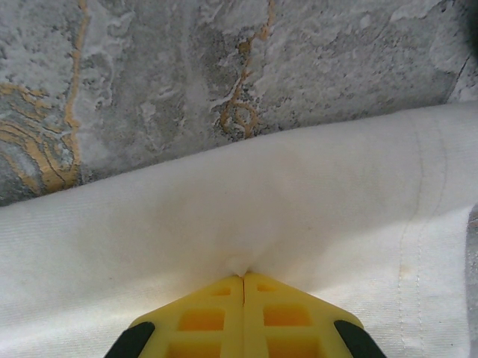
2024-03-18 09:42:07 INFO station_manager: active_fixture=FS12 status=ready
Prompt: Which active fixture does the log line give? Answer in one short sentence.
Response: The active fixture is FS12.

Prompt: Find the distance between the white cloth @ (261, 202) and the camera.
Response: 0.077 m

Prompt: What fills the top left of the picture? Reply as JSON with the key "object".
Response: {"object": "grey marble-patterned surface with gold veins"}

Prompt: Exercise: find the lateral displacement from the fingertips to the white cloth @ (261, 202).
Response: Right: 0.005 m

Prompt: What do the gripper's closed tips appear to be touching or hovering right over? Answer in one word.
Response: Cloth

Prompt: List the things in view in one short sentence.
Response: A white cloth, a grey marble-patterned surface with gold veins, and yellow gripper fingers with dark edges are in view.

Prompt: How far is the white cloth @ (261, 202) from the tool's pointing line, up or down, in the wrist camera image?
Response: Up: 0.034 m

